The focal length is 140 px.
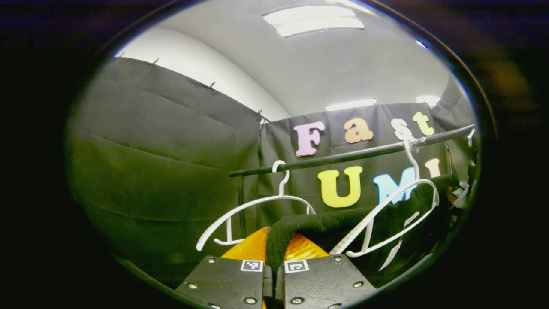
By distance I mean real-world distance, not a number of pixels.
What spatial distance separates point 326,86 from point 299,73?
61.3 cm

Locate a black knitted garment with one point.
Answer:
(326,225)

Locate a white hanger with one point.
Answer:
[388, 214]

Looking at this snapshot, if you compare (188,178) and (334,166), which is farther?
(334,166)

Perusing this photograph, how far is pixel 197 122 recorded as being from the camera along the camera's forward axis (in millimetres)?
821

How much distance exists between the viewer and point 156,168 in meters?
0.529

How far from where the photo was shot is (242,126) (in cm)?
120.1

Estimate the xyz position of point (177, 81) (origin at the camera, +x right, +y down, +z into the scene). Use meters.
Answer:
(-0.730, -0.641, 0.690)

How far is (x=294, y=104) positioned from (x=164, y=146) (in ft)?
8.965

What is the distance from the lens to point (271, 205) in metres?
1.012

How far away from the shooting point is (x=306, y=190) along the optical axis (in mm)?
974

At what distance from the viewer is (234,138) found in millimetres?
1092

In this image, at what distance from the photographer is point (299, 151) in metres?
1.138

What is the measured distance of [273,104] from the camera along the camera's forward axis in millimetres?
2415

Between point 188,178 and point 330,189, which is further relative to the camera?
point 330,189

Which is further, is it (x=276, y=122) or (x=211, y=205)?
(x=276, y=122)

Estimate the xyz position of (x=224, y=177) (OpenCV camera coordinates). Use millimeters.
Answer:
(-346, 169, 903)

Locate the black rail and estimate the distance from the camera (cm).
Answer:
(343,156), 25.6 cm

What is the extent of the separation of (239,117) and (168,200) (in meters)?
0.987

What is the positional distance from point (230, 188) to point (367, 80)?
9.494 ft
